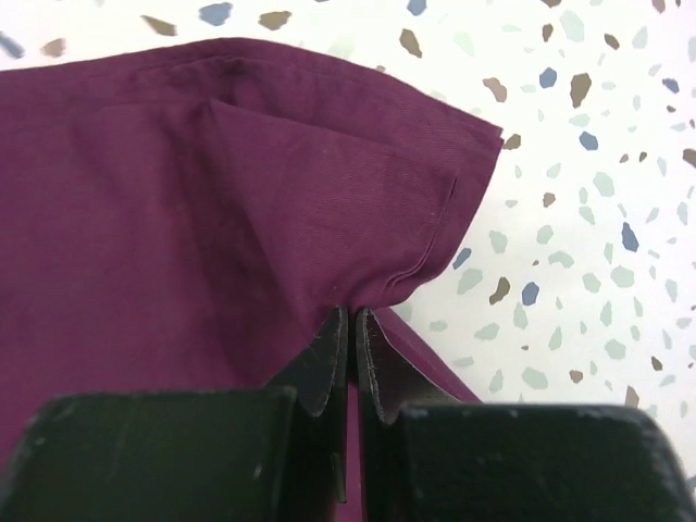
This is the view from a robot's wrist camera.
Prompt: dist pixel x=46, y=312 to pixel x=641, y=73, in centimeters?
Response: roughly 39.9 cm

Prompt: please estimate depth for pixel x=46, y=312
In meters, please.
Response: roughly 0.200 m

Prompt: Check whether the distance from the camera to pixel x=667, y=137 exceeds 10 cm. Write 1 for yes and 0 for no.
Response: 1

